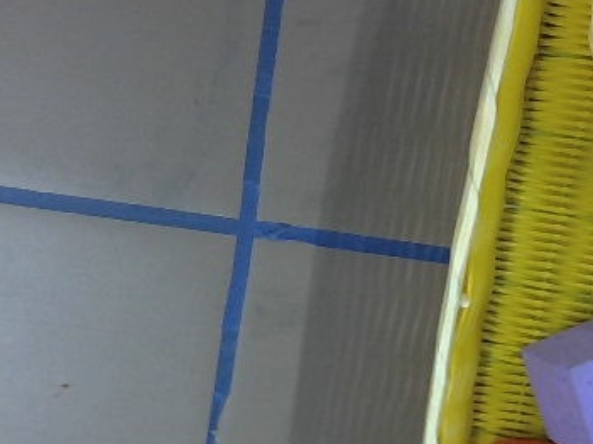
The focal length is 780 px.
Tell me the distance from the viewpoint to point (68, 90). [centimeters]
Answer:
It's about 44.6cm away.
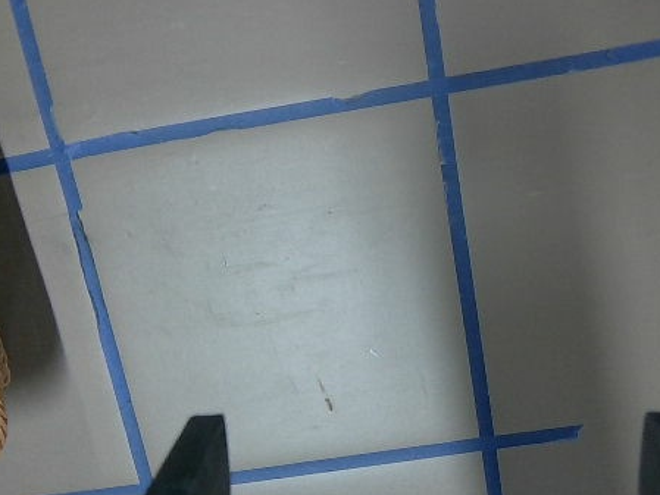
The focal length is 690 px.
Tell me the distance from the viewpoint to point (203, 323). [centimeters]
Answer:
It's about 45.8cm away.
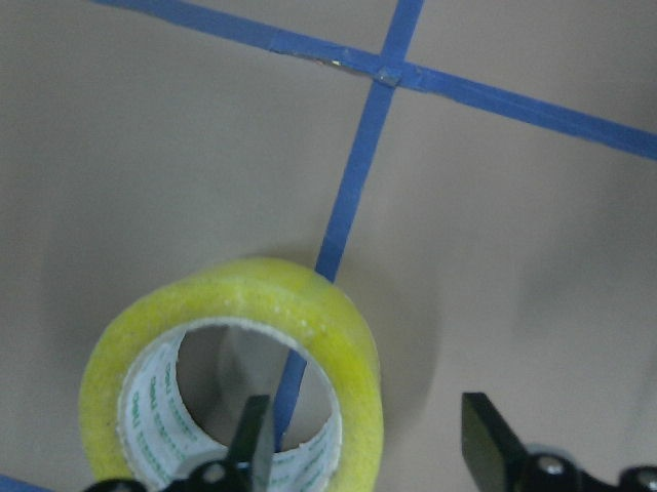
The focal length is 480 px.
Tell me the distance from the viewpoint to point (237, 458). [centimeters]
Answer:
It's about 12.0cm away.
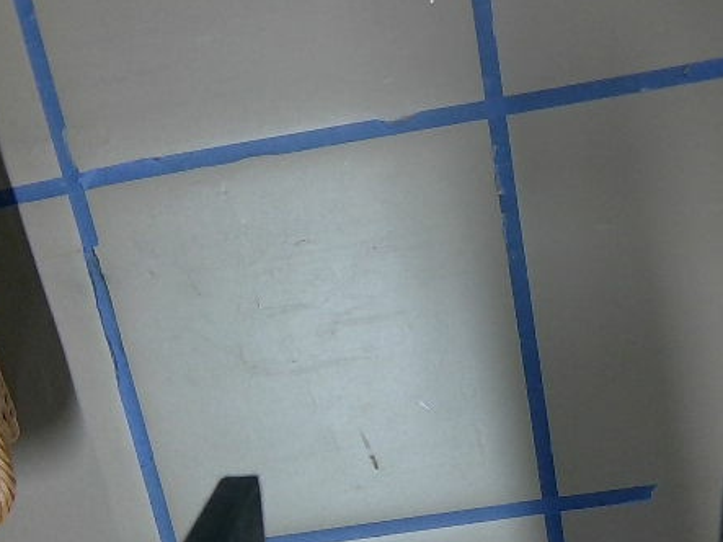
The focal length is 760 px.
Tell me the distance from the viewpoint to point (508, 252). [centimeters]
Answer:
It's about 42.3cm away.
